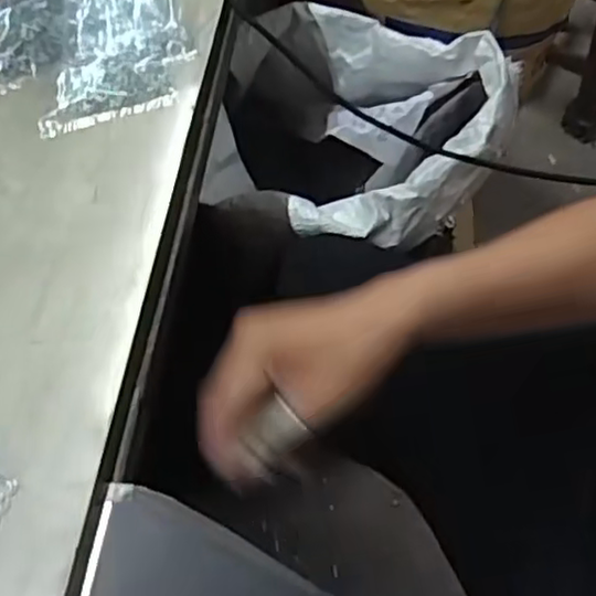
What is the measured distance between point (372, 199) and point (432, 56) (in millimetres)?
162

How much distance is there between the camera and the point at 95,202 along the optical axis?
0.48 m

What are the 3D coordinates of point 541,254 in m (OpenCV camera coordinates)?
(0.146, -0.026, 0.425)

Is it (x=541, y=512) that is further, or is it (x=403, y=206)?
(x=403, y=206)

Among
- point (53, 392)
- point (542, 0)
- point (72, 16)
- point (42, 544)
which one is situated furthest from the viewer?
point (542, 0)

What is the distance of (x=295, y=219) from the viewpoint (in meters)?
0.63

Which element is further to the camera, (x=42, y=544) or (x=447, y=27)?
(x=447, y=27)

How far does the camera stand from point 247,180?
74.0 cm

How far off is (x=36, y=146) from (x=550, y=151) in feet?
4.13

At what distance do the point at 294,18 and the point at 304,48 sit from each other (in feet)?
0.11

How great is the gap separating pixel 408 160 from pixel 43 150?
323 millimetres

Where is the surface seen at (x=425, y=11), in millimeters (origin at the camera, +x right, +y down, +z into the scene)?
(159, -357, 866)

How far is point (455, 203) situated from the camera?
0.62 meters

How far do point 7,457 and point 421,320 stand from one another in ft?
0.74

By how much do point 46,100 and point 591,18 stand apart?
4.524ft

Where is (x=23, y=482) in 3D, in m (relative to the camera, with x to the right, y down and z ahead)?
(-0.134, 0.090, 0.380)

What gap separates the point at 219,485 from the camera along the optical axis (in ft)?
1.36

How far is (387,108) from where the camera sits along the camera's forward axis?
65.6 centimetres

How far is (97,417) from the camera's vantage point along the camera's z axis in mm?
398

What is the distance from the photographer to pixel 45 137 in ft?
1.67

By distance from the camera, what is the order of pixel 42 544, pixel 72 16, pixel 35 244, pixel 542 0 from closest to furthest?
1. pixel 42 544
2. pixel 35 244
3. pixel 72 16
4. pixel 542 0

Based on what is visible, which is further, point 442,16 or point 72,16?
point 442,16

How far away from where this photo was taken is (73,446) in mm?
390
